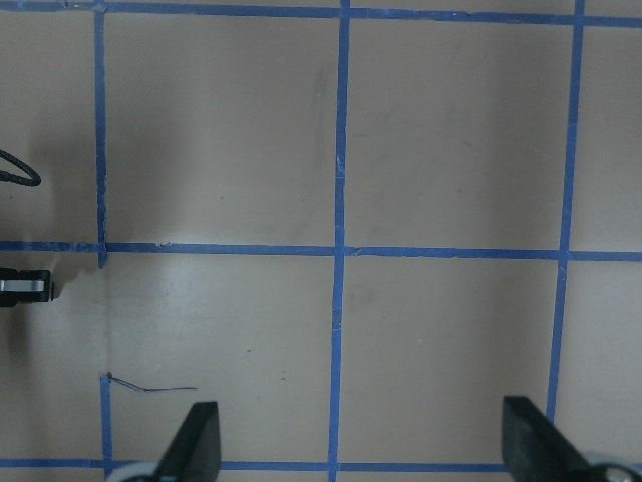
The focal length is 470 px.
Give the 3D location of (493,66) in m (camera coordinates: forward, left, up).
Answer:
(0.473, -0.172, 0.177)

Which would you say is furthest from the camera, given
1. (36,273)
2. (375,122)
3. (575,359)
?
(575,359)

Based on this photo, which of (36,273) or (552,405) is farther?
(552,405)

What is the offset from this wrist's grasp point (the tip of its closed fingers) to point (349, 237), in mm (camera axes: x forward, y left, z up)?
(328, -16, 61)

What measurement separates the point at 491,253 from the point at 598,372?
0.181m

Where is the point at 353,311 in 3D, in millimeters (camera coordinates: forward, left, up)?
(497, -32, -75)

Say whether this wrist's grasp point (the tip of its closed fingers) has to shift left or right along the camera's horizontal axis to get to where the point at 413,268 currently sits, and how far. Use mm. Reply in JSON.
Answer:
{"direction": "right", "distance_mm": 84}

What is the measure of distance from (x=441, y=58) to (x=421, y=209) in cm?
15.3

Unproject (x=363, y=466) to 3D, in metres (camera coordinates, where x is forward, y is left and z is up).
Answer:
(0.516, -0.045, -0.249)

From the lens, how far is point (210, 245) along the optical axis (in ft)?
1.596

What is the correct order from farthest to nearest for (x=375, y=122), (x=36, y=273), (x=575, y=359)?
1. (x=575, y=359)
2. (x=375, y=122)
3. (x=36, y=273)

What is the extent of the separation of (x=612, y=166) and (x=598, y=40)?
0.128 m

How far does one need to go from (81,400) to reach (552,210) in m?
0.540

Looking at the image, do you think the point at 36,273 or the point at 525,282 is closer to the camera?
the point at 36,273

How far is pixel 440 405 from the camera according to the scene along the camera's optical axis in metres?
0.510

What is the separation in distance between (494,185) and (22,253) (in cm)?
49.5

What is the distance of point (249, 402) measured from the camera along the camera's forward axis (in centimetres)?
50.5

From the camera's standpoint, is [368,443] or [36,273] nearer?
[36,273]

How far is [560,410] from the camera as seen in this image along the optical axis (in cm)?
51.4

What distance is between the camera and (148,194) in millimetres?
480

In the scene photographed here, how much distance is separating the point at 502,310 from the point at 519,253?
0.209 ft

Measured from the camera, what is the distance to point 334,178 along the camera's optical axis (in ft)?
1.580

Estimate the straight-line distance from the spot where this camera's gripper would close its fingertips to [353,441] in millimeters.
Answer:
388

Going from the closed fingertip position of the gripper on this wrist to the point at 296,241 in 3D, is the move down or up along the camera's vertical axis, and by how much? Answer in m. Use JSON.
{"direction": "up", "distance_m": 0.057}

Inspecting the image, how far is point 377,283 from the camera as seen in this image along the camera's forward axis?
494 mm

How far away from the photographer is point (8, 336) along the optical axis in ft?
1.615

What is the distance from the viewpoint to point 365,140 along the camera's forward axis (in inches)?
18.83
